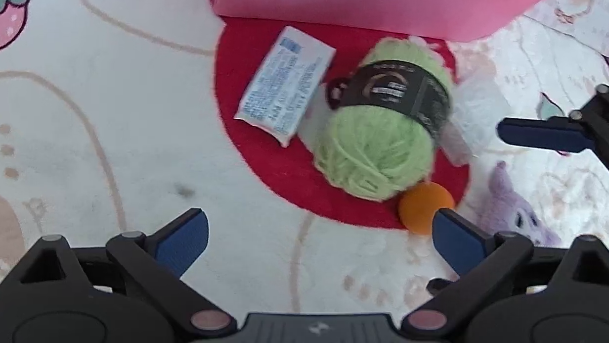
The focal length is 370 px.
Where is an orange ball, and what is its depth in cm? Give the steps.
Location: (421, 210)
Edge pixels: (404, 227), (441, 185)
Size in pixels = sqrt((441 - 404)**2 + (227 - 185)**2) = 56 px
Real size ~ 4.0 cm
Distance = focal length * real size / size in pixels = 370 * 4.0 / 56 = 26.4 cm
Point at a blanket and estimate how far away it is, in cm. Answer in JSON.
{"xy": [81, 129], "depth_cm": 19.9}
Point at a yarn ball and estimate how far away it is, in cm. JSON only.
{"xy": [374, 138], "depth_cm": 21.0}
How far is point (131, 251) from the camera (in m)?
0.08
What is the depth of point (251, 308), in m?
0.20
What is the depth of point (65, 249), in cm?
7.8
